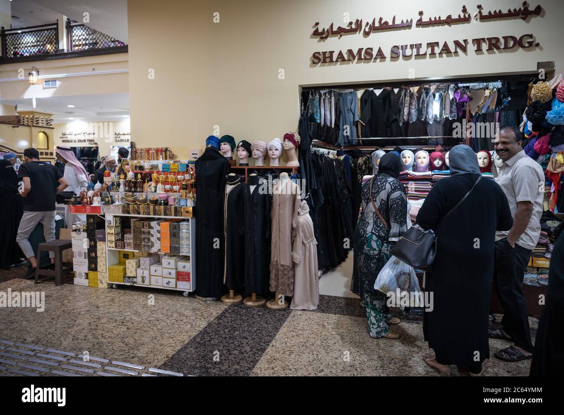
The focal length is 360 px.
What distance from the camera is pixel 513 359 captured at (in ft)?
9.21

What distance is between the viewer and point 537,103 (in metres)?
3.47

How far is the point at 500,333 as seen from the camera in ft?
10.6

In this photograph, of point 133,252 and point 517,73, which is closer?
point 517,73

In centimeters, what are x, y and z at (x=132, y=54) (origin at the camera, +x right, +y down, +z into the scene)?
(-207, -212, 503)

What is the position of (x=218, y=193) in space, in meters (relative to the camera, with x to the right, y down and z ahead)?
(-0.73, -0.16, 4.20)

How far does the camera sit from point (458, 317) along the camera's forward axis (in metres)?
2.42

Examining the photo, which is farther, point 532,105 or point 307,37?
point 307,37

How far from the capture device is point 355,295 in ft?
14.1

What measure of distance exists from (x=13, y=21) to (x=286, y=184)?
12.4 meters

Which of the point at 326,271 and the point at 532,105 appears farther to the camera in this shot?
the point at 326,271

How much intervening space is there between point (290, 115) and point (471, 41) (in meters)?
2.05

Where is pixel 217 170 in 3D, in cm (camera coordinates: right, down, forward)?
(-74, -42, 415)

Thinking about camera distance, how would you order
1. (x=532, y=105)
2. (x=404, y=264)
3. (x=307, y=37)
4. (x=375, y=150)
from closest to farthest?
1. (x=404, y=264)
2. (x=532, y=105)
3. (x=307, y=37)
4. (x=375, y=150)

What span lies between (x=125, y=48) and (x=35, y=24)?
4572 millimetres

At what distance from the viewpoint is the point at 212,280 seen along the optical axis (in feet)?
13.7

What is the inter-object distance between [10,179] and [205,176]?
149 inches

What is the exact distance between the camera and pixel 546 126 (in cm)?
342

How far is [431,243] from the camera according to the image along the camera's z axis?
2.42 metres

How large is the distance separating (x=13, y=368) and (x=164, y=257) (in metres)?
1.89

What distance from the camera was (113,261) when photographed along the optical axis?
4.76 meters

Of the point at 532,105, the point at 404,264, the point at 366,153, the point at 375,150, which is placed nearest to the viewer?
the point at 404,264

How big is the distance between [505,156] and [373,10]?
2185 mm
